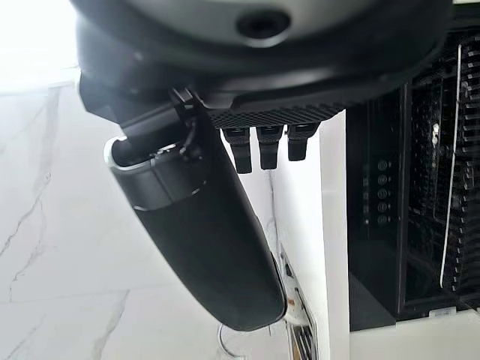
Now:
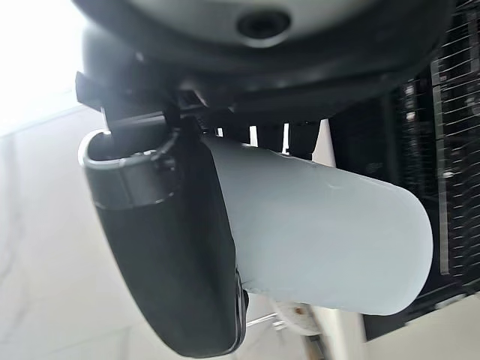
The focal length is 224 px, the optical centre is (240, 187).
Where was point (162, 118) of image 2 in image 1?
moved
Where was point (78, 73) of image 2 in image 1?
on the gripper
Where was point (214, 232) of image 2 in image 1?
on the gripper
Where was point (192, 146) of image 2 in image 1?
on the gripper
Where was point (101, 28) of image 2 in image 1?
on the gripper
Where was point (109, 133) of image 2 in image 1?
on the gripper
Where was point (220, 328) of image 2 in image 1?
on the gripper
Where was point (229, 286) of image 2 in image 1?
on the gripper
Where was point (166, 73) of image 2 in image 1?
on the gripper
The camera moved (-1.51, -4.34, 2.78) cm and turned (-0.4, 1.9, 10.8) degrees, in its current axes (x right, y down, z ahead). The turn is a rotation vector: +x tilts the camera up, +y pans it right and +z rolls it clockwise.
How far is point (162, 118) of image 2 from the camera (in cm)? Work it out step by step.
Match in image 1: it moved, so can't triangulate
Depth by eye ≈ 5.7 cm
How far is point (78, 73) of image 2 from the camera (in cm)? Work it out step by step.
Match in image 1: it moves with the camera, so can't triangulate
Depth by eye ≈ 5.2 cm
